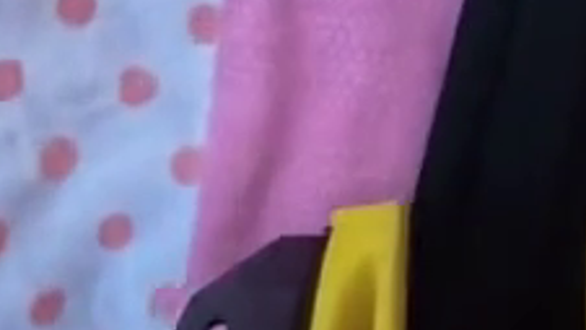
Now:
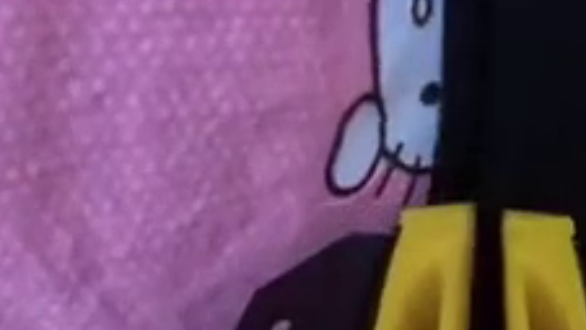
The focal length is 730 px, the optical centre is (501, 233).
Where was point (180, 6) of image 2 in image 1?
[352, 157]
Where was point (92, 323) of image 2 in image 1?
out of view
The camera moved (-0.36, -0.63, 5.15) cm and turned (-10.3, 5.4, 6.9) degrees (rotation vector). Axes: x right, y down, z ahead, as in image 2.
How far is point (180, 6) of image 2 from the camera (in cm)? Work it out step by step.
Match in image 1: (352, 157)
Lens distortion: too large to triangulate
Estimated depth ≈ 10.0 cm
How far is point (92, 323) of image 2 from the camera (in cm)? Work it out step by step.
Match in image 1: out of view, so can't triangulate
Estimated depth ≈ 11.0 cm
